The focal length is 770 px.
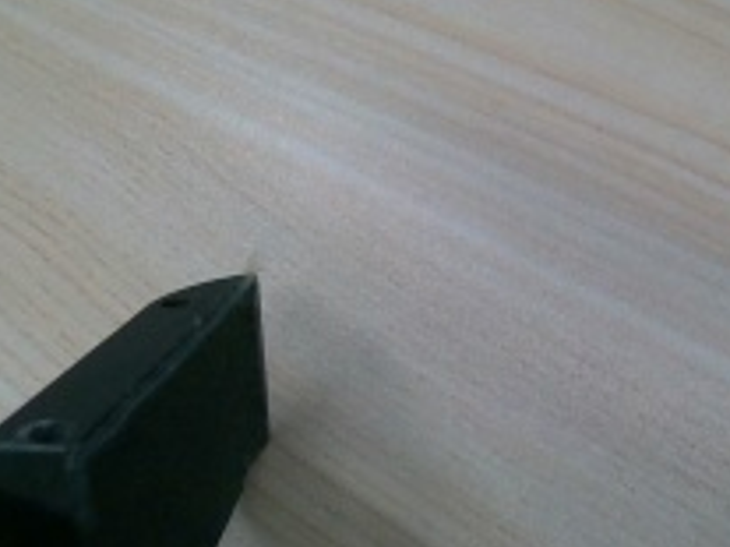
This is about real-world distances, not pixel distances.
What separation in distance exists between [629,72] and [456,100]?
30 mm

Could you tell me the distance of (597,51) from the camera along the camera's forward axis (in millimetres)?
127

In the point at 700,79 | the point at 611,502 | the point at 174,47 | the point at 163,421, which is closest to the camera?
the point at 163,421

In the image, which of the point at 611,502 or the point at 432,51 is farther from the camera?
the point at 432,51

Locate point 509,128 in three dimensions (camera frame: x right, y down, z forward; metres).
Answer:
(0.024, -0.024, 0.123)

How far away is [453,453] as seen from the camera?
101 millimetres

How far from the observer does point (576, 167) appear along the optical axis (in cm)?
11.8

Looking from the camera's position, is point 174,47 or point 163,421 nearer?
point 163,421

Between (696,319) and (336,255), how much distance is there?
0.054 meters

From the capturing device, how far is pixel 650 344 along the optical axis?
0.103 meters

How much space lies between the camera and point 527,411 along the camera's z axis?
0.334 feet

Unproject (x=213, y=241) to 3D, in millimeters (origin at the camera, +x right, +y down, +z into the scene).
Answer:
(-22, -5, 122)

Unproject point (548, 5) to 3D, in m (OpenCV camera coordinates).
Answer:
(0.033, -0.049, 0.134)

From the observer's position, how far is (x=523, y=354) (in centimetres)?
10.5

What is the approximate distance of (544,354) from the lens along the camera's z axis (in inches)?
4.12

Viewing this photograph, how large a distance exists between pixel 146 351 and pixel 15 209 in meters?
0.070

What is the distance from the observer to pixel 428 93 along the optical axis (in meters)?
0.129

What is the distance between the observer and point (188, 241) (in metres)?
0.123

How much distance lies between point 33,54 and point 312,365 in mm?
80

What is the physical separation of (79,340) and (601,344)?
74mm

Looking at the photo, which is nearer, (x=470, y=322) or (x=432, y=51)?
(x=470, y=322)

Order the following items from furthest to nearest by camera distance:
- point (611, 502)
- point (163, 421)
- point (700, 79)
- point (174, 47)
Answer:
point (174, 47) > point (700, 79) > point (611, 502) > point (163, 421)
